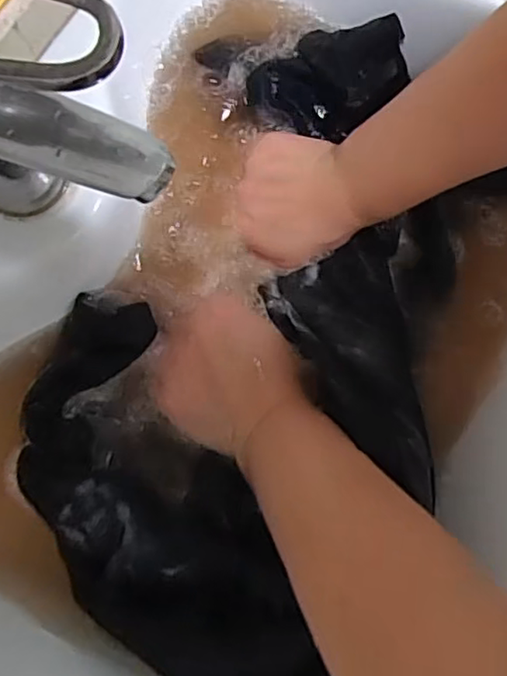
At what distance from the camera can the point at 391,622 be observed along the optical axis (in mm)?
248

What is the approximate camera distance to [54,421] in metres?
0.388

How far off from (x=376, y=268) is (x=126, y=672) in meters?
0.264

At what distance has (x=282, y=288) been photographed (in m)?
0.392

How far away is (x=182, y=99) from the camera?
0.400 metres

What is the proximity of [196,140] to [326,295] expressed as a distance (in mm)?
133

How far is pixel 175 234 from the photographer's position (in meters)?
0.392

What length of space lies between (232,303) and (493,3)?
0.251 metres

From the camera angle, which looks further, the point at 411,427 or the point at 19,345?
the point at 19,345

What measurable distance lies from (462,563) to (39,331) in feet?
0.882

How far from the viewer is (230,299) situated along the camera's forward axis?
385 mm

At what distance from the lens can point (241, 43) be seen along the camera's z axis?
1.328 ft

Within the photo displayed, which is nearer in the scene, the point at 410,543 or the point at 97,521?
the point at 410,543

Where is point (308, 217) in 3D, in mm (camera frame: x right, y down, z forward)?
(35, -76, 380)

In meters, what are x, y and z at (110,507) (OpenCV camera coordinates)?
(-0.075, 0.088, 0.363)

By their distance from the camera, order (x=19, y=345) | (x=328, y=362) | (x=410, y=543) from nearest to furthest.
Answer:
(x=410, y=543)
(x=328, y=362)
(x=19, y=345)

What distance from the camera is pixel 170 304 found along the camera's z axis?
39.3cm

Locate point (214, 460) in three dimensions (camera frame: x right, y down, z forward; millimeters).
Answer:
(-21, 68, 380)

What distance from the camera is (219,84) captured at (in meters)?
0.398

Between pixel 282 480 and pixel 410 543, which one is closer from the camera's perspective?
pixel 410 543

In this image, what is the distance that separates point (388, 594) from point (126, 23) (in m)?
0.384

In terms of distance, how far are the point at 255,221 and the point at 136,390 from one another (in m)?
0.124

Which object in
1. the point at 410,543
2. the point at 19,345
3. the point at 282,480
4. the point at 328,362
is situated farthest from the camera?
the point at 19,345
